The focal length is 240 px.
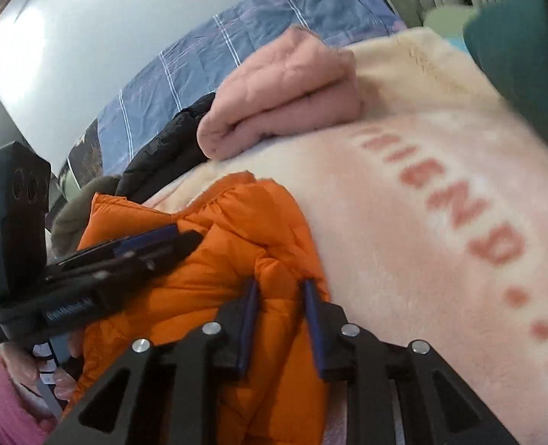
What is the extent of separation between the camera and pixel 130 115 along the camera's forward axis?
0.896m

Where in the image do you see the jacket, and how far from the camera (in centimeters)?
(224,229), 13.6 centimeters

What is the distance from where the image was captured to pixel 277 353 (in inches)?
3.28

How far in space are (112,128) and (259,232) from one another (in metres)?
1.251

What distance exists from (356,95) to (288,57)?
0.094 metres

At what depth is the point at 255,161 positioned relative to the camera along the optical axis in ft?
0.821

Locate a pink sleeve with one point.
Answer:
(10, 404)

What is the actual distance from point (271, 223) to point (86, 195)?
0.500m

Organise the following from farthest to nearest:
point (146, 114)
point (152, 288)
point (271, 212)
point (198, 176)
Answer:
point (146, 114)
point (198, 176)
point (271, 212)
point (152, 288)

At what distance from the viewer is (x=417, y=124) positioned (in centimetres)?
16.6

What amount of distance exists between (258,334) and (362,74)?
1.670ft

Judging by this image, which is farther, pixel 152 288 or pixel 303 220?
pixel 303 220

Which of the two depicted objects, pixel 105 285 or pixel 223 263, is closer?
pixel 105 285

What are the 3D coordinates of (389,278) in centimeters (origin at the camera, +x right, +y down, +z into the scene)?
(5.4, 2.6, 9.9)

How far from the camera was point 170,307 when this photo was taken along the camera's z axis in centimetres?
9.8

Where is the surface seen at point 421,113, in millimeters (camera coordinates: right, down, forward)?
(152, -115, 192)

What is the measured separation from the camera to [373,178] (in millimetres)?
143

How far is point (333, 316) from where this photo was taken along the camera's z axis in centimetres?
8.7

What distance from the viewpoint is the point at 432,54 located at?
0.332 meters
